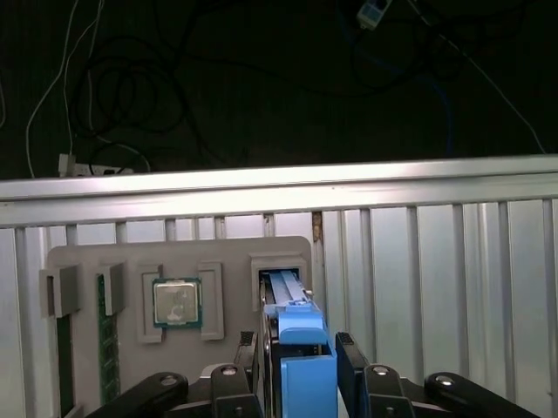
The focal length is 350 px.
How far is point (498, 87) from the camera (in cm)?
115.6
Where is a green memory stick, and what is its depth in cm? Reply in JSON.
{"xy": [106, 340], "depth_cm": 25.2}
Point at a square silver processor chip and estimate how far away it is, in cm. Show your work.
Position in the image: (176, 302)
Edges: (176, 279), (177, 327)
Span in pixels = √((177 - 176)² + (327 - 279)²) = 48 px
Physical span ≈ 3.7 cm
Depth = focal length · physical span / span in pixels = 350 · 3.7 / 48 = 27.0 cm
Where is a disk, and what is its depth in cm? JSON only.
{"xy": [306, 375], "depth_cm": 12.2}
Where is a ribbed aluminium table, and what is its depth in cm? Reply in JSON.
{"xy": [436, 279], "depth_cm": 29.1}
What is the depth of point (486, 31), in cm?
114.9
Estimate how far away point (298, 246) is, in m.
0.279
